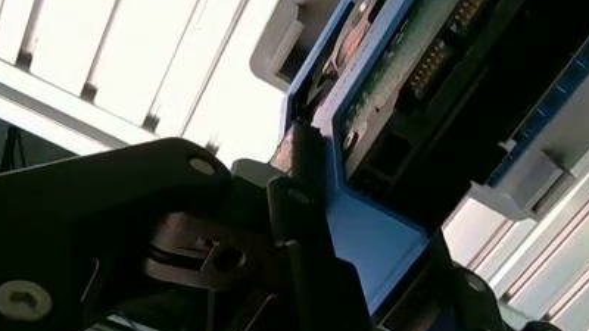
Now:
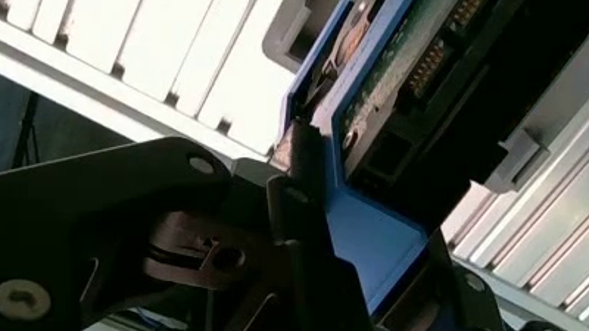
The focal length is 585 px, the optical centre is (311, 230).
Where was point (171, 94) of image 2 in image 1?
[150, 117]
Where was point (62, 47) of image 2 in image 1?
[25, 67]
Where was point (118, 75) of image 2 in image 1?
[89, 97]
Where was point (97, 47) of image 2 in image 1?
[65, 67]
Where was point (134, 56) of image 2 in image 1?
[107, 76]
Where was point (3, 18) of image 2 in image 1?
out of view
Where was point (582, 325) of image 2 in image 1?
out of view
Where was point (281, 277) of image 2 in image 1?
on the gripper
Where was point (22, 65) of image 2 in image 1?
out of view
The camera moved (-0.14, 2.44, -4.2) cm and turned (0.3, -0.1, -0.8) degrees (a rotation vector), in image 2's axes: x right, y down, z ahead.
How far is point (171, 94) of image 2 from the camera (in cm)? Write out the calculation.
Same point in image 1: (150, 117)
Lens distortion: small
With the camera's turn undone = (150, 117) rotated by (-0.3, 0.1, 0.8) degrees = (153, 118)
Disparity in y = 118 - 94 = 24 px
Pixels from centre = 118 - 230 = -112 px
Depth = (focal length * move down - pixels from centre * move ahead) / disparity = (585 * 2.44 - (-112) * (-4.2)) / 24 = (1427.4 - 470.4) / 24 = 957 / 24 = 39.9 cm
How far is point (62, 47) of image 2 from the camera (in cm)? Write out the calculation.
Same point in image 1: (25, 67)
Lens distortion: small
With the camera's turn undone = (25, 67) rotated by (-0.3, 0.1, 0.8) degrees = (29, 66)
Disparity in x = 29 - 62 = -33 px
Pixels from centre = 29 - 311 = -282 px
Depth = (focal length * move right - pixels from centre * move ahead) / disparity = (585 * (-0.14) - (-282) * (-4.2)) / (-33) = (-81.9 - 1184.4) / (-33) = -1266.3 / (-33) = 38.4 cm
